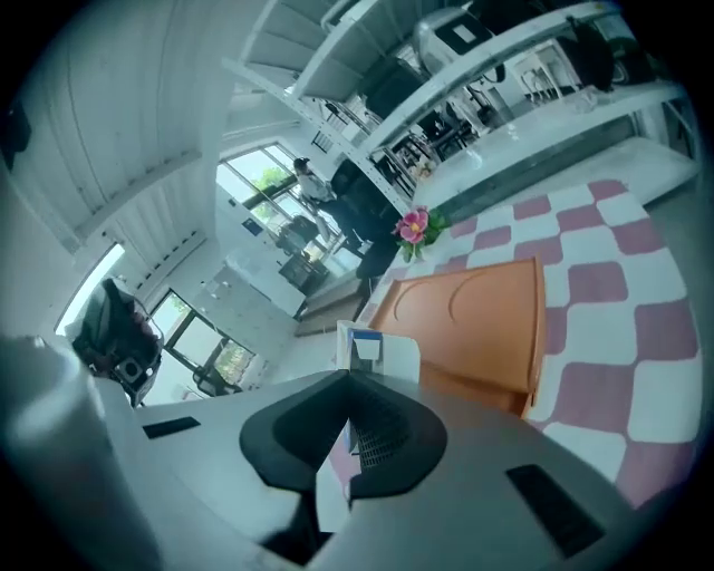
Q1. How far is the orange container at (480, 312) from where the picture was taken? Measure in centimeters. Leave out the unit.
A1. 16

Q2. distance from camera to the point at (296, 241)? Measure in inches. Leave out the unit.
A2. 152

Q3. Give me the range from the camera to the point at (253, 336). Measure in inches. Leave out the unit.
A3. 102

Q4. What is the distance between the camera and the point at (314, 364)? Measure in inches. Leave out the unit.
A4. 75

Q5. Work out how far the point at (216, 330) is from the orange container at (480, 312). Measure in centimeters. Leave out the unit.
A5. 380

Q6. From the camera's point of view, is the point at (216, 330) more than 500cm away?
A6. No.

